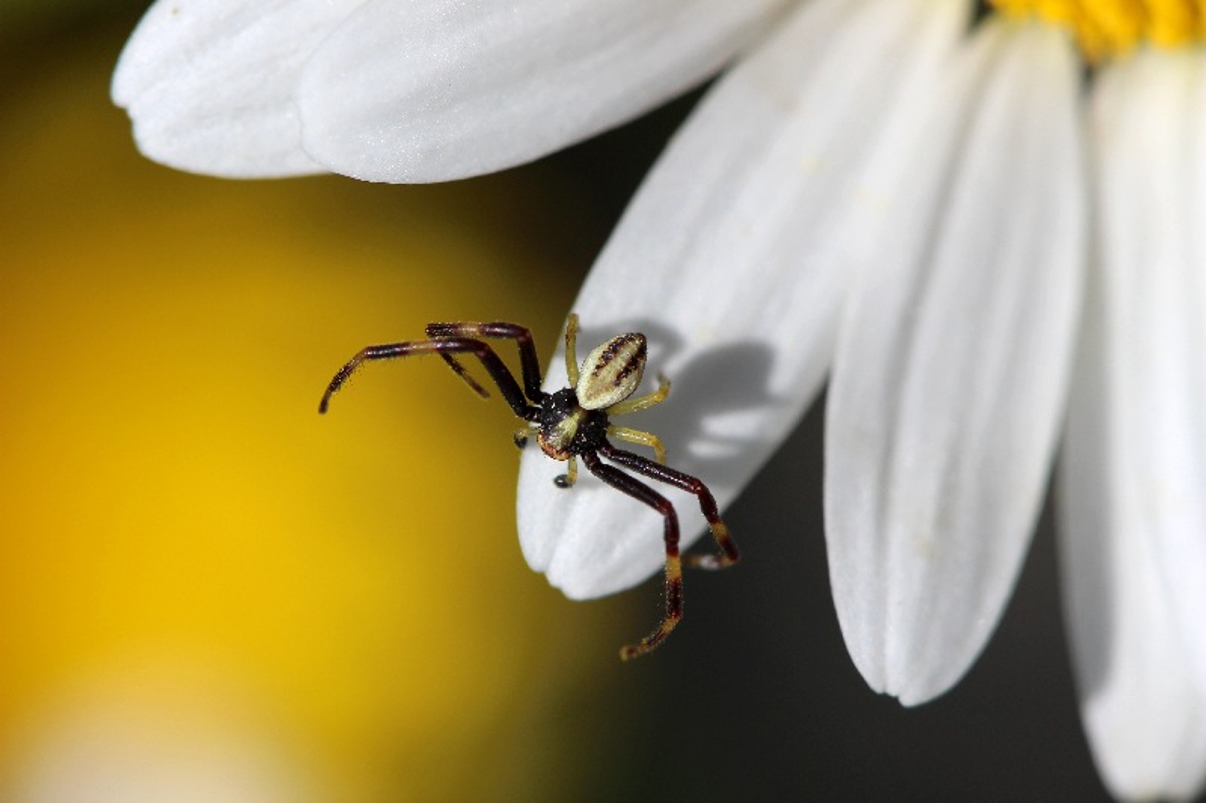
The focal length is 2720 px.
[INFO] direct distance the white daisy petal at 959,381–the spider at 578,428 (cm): 1
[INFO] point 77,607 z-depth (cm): 7
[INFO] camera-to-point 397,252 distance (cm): 7
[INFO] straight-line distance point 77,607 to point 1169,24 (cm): 3
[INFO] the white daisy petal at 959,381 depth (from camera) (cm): 7
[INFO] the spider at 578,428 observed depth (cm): 7
